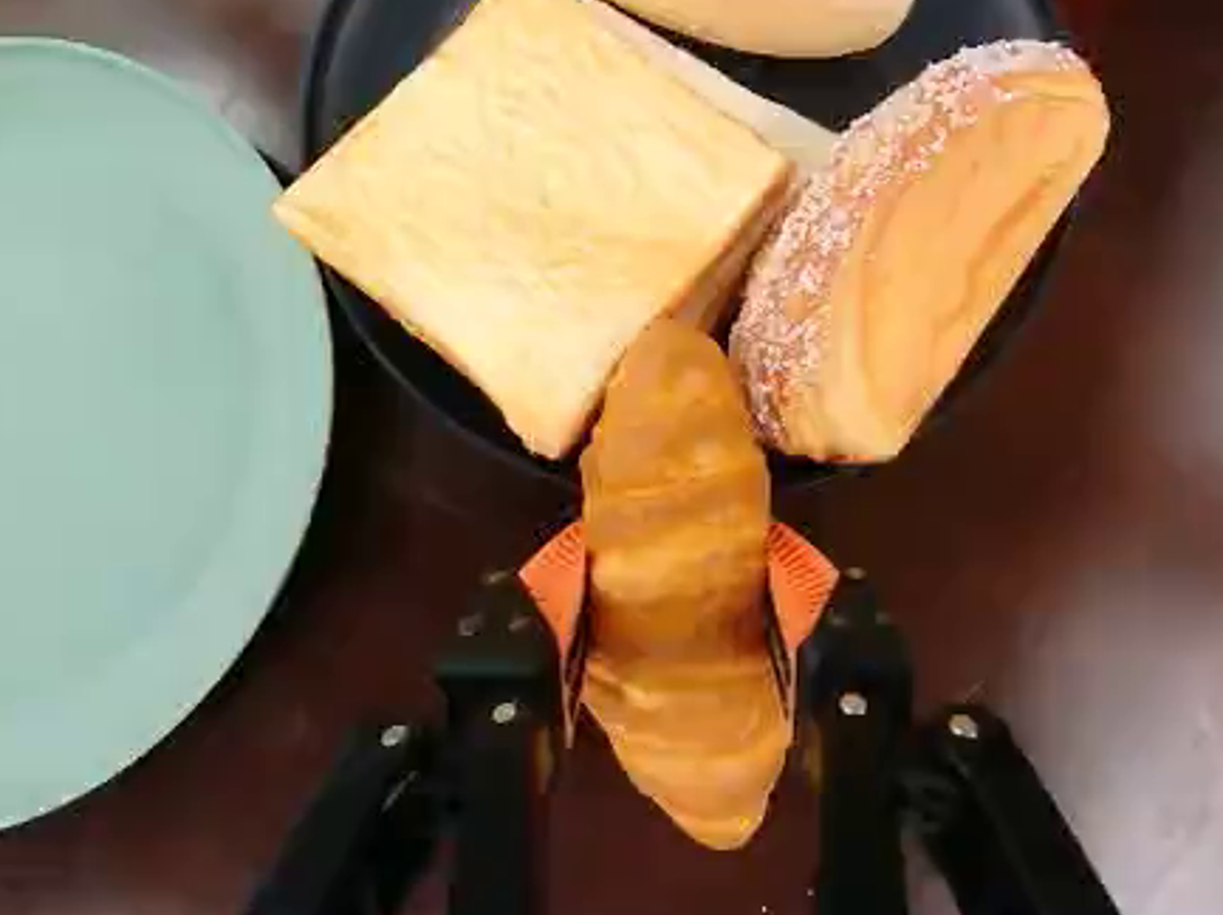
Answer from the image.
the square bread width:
11 cm
